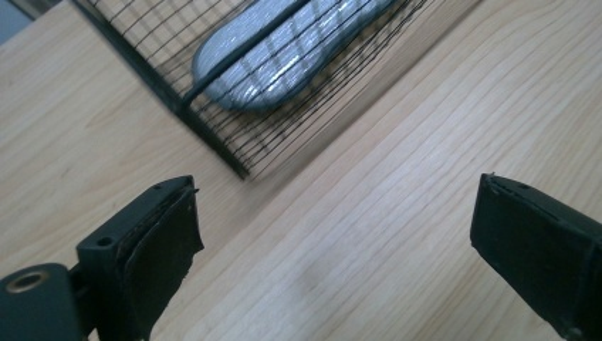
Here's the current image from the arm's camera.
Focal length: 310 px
Weighing point <440, 286> against point <381, 104> for camera distance, the nearer is point <440, 286>.
Weighing point <213, 43> against point <58, 95> for camera distance, the nearer is point <213, 43>.
